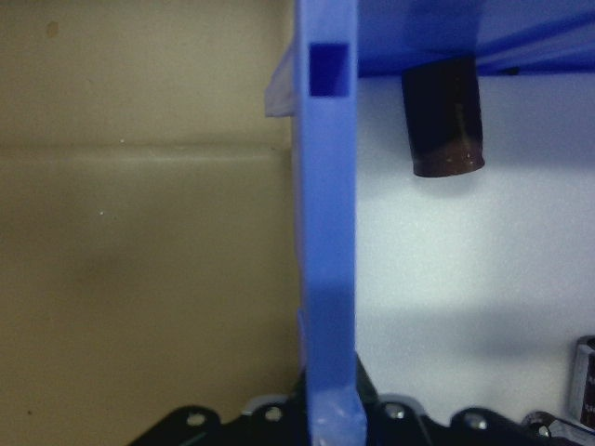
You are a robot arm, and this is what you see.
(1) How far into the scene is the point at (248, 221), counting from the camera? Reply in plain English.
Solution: The depth at the point at (248, 221) is 0.274 metres.
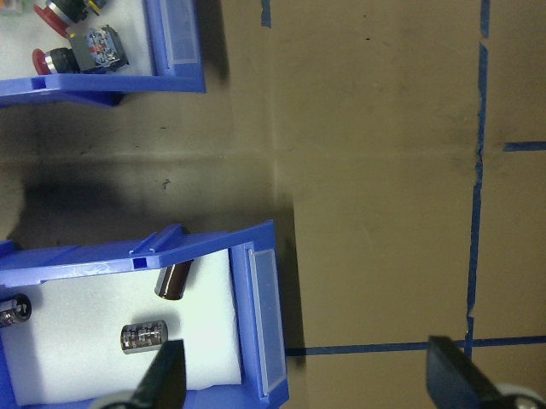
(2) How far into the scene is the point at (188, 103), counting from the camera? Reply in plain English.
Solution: The depth at the point at (188, 103) is 0.427 metres.
